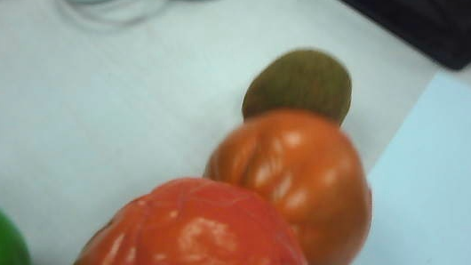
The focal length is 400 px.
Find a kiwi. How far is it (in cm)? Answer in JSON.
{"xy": [306, 79], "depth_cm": 22.3}
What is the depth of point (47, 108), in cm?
26.1
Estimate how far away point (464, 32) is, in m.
0.316
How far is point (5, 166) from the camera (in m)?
0.234
